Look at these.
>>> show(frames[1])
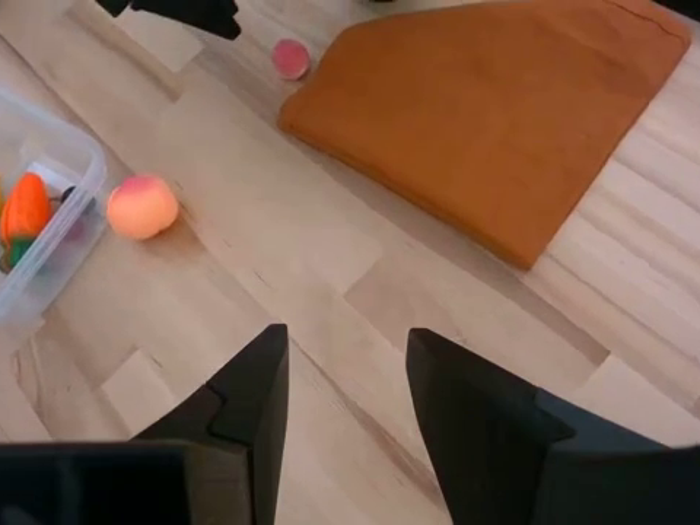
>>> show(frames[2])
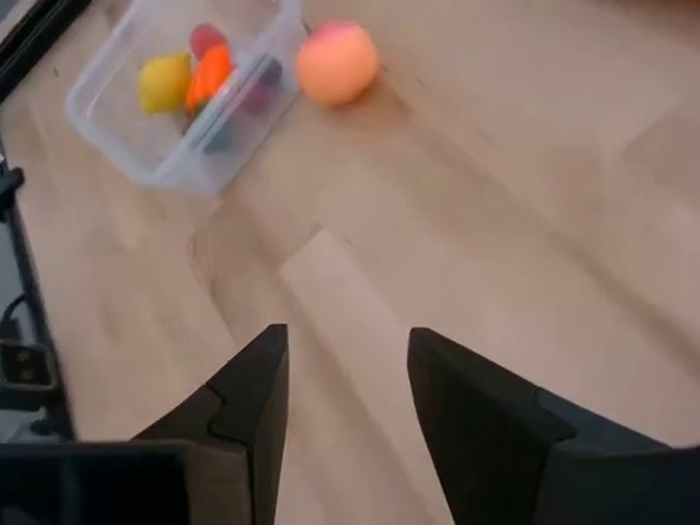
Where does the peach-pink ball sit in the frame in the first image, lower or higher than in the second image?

lower

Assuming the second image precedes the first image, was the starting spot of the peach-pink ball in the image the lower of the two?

no

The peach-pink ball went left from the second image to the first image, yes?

yes

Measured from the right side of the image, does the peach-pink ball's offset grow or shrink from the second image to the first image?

grow

